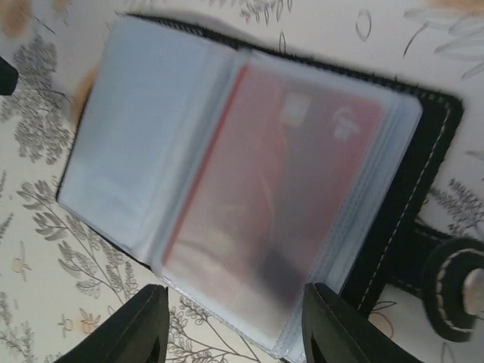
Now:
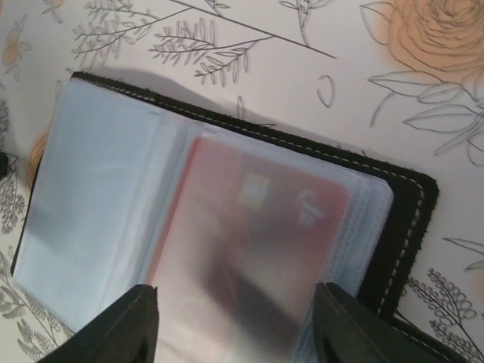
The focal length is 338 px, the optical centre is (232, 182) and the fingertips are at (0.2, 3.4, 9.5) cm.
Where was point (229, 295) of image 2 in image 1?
[267, 202]
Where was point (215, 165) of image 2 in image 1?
[260, 88]
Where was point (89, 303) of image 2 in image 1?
[131, 220]
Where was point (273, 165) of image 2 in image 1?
[314, 86]
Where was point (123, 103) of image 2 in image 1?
[173, 37]
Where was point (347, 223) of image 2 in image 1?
[380, 136]
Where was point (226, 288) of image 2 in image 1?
[263, 195]
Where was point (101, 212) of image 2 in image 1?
[148, 135]
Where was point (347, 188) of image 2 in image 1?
[382, 105]
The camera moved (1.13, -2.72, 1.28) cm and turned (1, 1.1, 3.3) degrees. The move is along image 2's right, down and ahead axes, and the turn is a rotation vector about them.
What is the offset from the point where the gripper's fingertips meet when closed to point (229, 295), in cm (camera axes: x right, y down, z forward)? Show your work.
Same point in image 1: (267, 202)
Lens distortion: small
With the camera's turn undone = (267, 202) rotated by (-1, -1.1, -3.3) degrees = (262, 206)
Parallax in y = 206 - 295 = -89 px
Pixels from centre = 206 - 182 = 24 px
Depth = (focal length · move down - pixels from centre · move ahead) / parallax = (338 · (-2.72) - 24 · 1.28) / (-89) = (-919.36 - 30.72) / (-89) = -950.08 / (-89) = 10.7 cm
Right of the camera = (x - centre x) · depth / focal length = (229 - 232) · 10.7 / 338 = -0.1 cm
Down from the camera = (y - centre y) · depth / focal length = (295 - 182) · 10.7 / 338 = 3.6 cm
From the fingertips = (right, down, depth) - fingertips = (-0.1, 3.6, 10.7) - (0.2, 3.4, 9.5) = (-0.3, 0.2, 1.2) cm
Between the fingers? maybe
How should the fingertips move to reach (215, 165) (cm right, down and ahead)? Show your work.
Same point in image 1: (260, 88)
Lens distortion: small
With the camera's turn undone = (260, 88) rotated by (-1, -1.1, -3.3) degrees = (248, 93)
Parallax in y = 93 - 165 = -72 px
Pixels from centre = 93 - 182 = -89 px
Depth = (focal length · move down - pixels from centre · move ahead) / parallax = (338 · (-2.72) - (-89) · 1.28) / (-72) = (-919.36 - (-113.92)) / (-72) = -805.44 / (-72) = 11.2 cm
Right of the camera = (x - centre x) · depth / focal length = (215 - 232) · 11.2 / 338 = -0.6 cm
Down from the camera = (y - centre y) · depth / focal length = (165 - 182) · 11.2 / 338 = -0.6 cm
From the fingertips = (right, down, depth) - fingertips = (-0.6, -0.6, 11.2) - (0.2, 3.4, 9.5) = (-0.8, -4.0, 1.7) cm
Between the fingers? no
